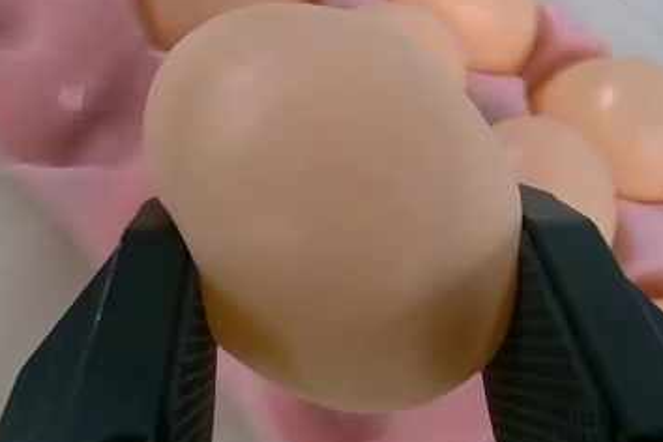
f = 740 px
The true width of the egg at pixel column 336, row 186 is 3.4 centimeters.
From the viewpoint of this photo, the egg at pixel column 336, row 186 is 7.1 centimeters away.
